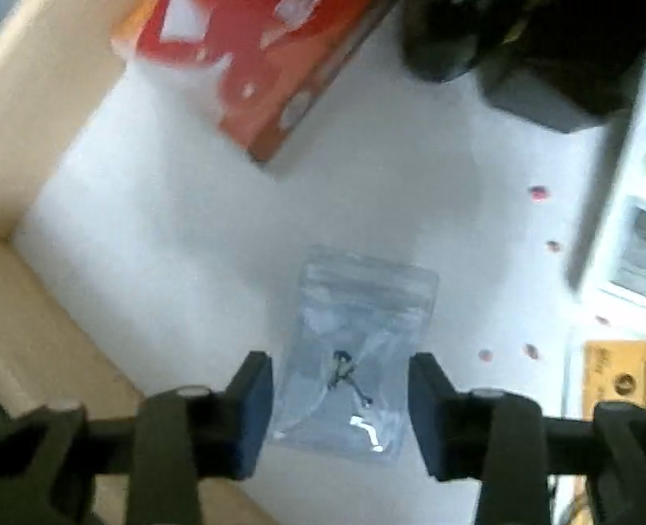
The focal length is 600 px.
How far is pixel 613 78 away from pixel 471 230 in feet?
0.250

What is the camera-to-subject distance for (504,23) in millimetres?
179

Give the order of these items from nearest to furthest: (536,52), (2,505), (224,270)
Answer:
(2,505), (536,52), (224,270)

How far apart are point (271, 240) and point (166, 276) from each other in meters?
0.048

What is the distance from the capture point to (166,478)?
71 millimetres

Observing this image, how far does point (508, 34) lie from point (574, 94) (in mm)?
30

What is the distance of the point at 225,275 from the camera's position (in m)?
0.235

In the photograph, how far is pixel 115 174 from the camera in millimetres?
251

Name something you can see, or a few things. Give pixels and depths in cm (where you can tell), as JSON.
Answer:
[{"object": "wooden drawer", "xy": [7, 39], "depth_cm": 18.7}, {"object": "small clear zip bag", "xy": [359, 345]}]

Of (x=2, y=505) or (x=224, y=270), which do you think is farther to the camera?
(x=224, y=270)

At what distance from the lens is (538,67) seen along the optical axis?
0.176 metres

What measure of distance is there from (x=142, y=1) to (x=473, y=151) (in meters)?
0.148

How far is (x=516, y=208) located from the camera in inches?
8.31

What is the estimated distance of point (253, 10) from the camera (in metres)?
0.214

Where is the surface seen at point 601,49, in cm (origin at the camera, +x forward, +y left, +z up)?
(17.1, -9.1, 6.9)

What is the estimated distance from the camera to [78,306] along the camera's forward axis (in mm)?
251

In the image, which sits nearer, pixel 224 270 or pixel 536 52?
pixel 536 52

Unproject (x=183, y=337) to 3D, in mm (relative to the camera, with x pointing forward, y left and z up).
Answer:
(238, 57, -31)
